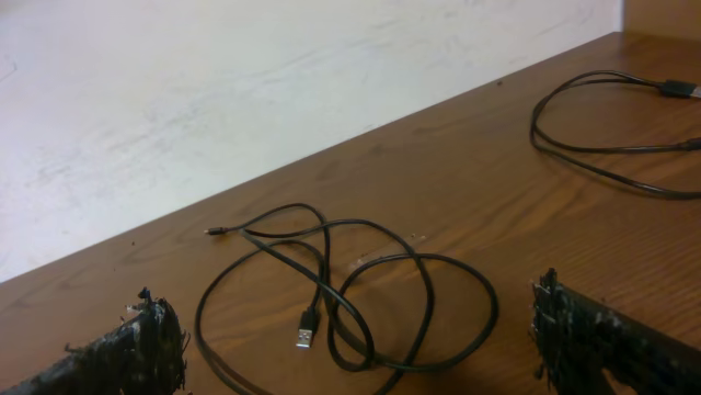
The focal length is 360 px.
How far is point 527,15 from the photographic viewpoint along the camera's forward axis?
0.568 meters

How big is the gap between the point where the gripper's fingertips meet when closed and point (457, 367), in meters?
0.185

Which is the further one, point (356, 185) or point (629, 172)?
point (356, 185)

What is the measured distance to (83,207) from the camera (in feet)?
1.996

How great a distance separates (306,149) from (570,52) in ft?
1.578

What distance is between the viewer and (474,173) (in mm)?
416

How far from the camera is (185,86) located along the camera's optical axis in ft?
1.766

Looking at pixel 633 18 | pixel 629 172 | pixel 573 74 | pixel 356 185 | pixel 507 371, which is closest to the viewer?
pixel 507 371

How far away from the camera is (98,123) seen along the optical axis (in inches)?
21.46

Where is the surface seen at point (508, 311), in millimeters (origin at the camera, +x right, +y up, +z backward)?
(120, -86, -263)

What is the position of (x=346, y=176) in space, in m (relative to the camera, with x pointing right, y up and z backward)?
(-0.001, 0.029, -0.518)

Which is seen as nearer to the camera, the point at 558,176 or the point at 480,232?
the point at 480,232

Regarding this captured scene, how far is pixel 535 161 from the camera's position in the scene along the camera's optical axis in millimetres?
393

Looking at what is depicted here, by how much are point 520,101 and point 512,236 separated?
284mm

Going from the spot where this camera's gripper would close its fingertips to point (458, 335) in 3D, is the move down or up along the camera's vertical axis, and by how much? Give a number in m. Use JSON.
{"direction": "down", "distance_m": 0.068}

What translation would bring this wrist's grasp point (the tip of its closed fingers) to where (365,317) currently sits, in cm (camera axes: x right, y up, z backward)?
(1.6, -7.0, -21.1)

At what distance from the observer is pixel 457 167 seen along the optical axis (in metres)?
0.439

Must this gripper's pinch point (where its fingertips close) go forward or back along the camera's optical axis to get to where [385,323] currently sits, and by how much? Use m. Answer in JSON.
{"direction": "forward", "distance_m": 0.200}

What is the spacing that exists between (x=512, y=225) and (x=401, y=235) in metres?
0.107

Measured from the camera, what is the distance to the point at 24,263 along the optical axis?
0.642 metres

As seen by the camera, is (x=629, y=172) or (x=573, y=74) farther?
(x=573, y=74)

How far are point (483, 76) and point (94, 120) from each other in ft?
2.070

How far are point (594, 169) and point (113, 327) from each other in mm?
543

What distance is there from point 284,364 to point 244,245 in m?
0.203

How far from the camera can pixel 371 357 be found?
0.262 m

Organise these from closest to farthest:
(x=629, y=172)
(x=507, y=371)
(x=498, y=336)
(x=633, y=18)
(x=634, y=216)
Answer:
(x=507, y=371) → (x=498, y=336) → (x=634, y=216) → (x=629, y=172) → (x=633, y=18)

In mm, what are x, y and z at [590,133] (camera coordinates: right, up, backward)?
(276, 71, -399)
